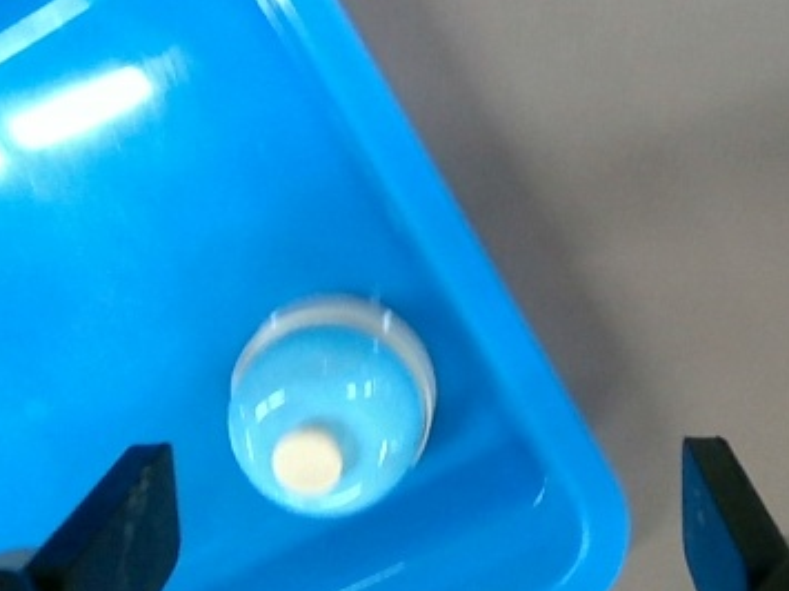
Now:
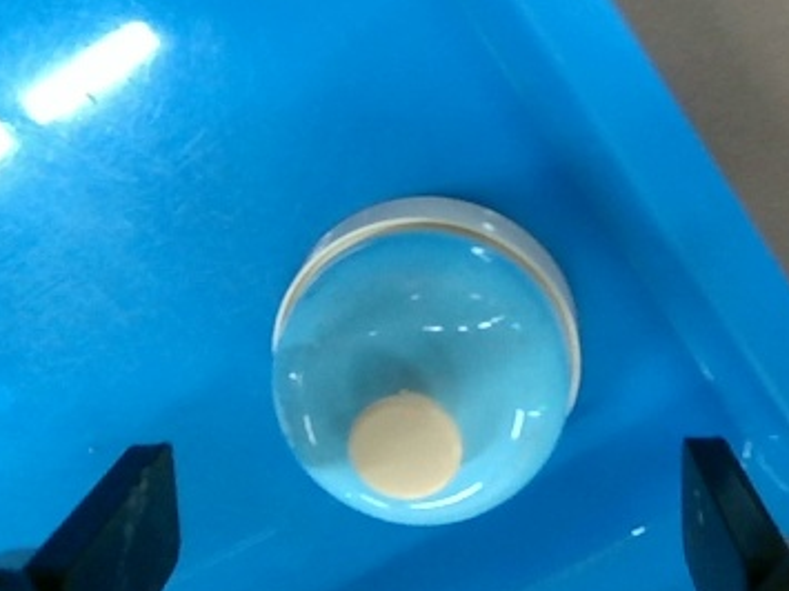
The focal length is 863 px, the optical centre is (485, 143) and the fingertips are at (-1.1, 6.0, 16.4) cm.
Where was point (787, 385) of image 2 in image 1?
[552, 453]
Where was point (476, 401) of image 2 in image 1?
[356, 434]
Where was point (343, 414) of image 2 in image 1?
[271, 441]
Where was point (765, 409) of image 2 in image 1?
[549, 467]
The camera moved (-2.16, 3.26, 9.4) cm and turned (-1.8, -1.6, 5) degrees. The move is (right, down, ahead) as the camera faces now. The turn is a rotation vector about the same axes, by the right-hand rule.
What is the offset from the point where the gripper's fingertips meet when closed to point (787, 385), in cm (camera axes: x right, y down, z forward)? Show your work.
Match in image 1: (552, 453)
Lens distortion: small
With the camera's turn undone = (552, 453) rotated by (1.8, 1.6, -5) degrees = (601, 416)
Parallax in x = 601 - 787 = -186 px
Pixels from centre = 601 - 485 = 116 px
Depth = (focal length × move right - pixels from centre × move ahead) / parallax = (863 × (-2.16) - 116 × 9.4) / (-186) = (-1864.08 - 1090.4) / (-186) = -2954.48 / (-186) = 15.9 cm
Right of the camera = (x - centre x) × depth / focal length = (787 - 485) × 15.9 / 863 = 5.6 cm
Down from the camera = (y - centre y) × depth / focal length = (385 - 143) × 15.9 / 863 = 4.5 cm
Offset = (right, down, depth) - fingertips = (5.6, 4.5, 15.9) - (-1.1, 6.0, 16.4) = (6.7, -1.5, -0.5) cm
Between the fingers? no
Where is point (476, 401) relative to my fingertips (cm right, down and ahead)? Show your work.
Match in image 1: (356, 434)
Lens distortion: small
With the camera's turn undone = (356, 434) rotated by (1.8, 1.6, -5) degrees = (406, 412)
Parallax in x = 406 - 476 = -70 px
Pixels from centre = 406 - 485 = -79 px
Depth = (focal length × move right - pixels from centre × move ahead) / parallax = (863 × (-2.16) - (-79) × 9.4) / (-70) = (-1864.08 - (-742.6)) / (-70) = -1121.48 / (-70) = 16.0 cm
Right of the camera = (x - centre x) × depth / focal length = (476 - 485) × 16.0 / 863 = -0.2 cm
Down from the camera = (y - centre y) × depth / focal length = (401 - 143) × 16.0 / 863 = 4.8 cm
Offset = (right, down, depth) - fingertips = (-0.2, 4.8, 16.0) - (-1.1, 6.0, 16.4) = (0.9, -1.2, -0.4) cm
Between the fingers? maybe
